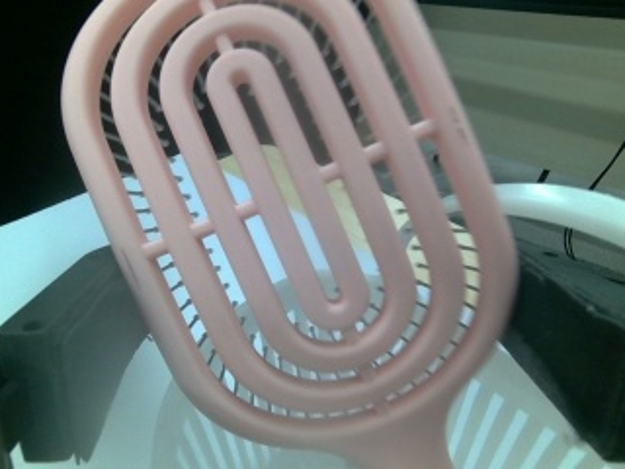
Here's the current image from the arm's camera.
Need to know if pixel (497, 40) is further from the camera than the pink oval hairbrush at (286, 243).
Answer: yes
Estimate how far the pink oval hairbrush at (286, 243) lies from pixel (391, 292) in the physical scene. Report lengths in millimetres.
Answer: 20 mm
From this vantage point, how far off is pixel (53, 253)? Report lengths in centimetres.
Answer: 30.3 cm
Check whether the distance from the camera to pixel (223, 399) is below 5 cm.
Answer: no
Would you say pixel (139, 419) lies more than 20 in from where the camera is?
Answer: no
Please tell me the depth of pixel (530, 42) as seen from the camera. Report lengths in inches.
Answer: 45.4 in
